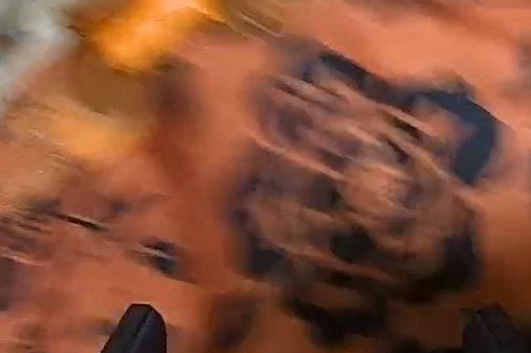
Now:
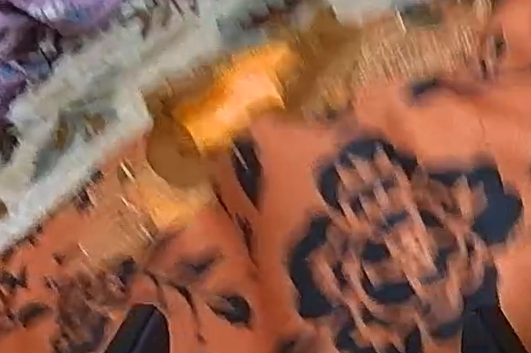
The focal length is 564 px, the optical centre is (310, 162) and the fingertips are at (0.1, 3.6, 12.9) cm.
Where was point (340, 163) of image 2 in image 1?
[288, 89]
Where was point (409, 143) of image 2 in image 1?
[370, 65]
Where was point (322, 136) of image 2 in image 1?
[267, 57]
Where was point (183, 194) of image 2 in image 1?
[106, 124]
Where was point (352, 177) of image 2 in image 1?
[302, 104]
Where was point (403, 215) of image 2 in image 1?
[363, 150]
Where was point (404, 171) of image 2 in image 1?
[362, 97]
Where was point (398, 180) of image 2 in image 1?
[355, 108]
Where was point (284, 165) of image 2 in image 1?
[223, 90]
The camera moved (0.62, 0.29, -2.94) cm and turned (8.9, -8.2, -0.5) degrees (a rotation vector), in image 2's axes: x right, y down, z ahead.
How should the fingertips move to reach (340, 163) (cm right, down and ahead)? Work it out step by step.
Match in image 1: (288, 89)
Lens distortion: small
With the camera's turn undone = (288, 89) rotated by (-8.9, 8.2, 0.5) degrees = (369, 177)
Shift in x = 369 - 340 = 29 px
Pixels from centre = 369 - 310 = 59 px
Depth = (focal length * move right - pixels from centre * move ahead) / shift = (564 * 0.62 - 59 * (-2.94)) / 29 = (349.68 - (-173.46)) / 29 = 523.14 / 29 = 18.0 cm
Right of the camera = (x - centre x) * depth / focal length = (340 - 310) * 18.0 / 564 = 1.0 cm
Down from the camera = (y - centre y) * depth / focal length = (163 - 162) * 18.0 / 564 = 0.0 cm
Offset = (right, down, depth) - fingertips = (1.0, 0.0, 18.0) - (0.1, 3.6, 12.9) = (0.9, -3.6, 5.1) cm
Is that point where the fingertips would close? no
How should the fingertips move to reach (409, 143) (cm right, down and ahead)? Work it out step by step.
Match in image 1: (370, 65)
Lens distortion: small
With the camera's turn undone = (370, 65) rotated by (-8.9, 8.2, 0.5) degrees = (453, 153)
Shift in x = 453 - 409 = 44 px
Pixels from centre = 453 - 310 = 143 px
Depth = (focal length * move right - pixels from centre * move ahead) / shift = (564 * 0.62 - 143 * (-2.94)) / 44 = (349.68 - (-420.42)) / 44 = 770.1 / 44 = 17.5 cm
Right of the camera = (x - centre x) * depth / focal length = (409 - 310) * 17.5 / 564 = 3.1 cm
Down from the camera = (y - centre y) * depth / focal length = (143 - 162) * 17.5 / 564 = -0.6 cm
Offset = (right, down, depth) - fingertips = (3.1, -0.6, 17.5) - (0.1, 3.6, 12.9) = (3.0, -4.2, 4.6) cm
Is that point where the fingertips would close? no
